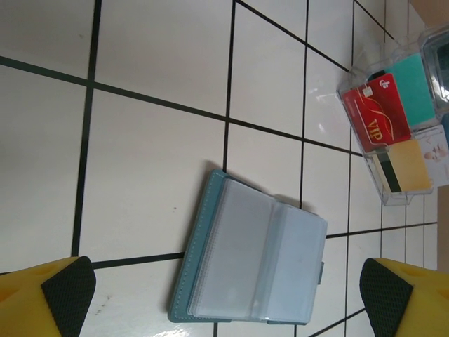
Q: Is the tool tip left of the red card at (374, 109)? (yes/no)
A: Yes.
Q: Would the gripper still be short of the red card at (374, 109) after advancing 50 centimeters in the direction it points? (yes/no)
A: No.
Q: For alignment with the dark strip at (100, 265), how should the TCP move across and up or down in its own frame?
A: Left: 2.8 inches; down: 1.7 inches.
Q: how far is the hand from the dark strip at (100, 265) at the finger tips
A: Roughly 3.7 inches.
